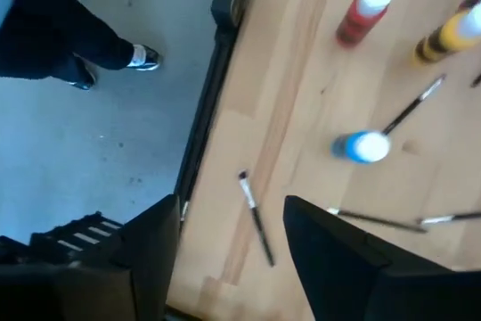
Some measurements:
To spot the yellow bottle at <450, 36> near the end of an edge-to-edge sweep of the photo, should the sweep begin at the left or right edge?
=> Left
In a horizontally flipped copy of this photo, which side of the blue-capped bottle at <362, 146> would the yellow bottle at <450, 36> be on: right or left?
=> Left
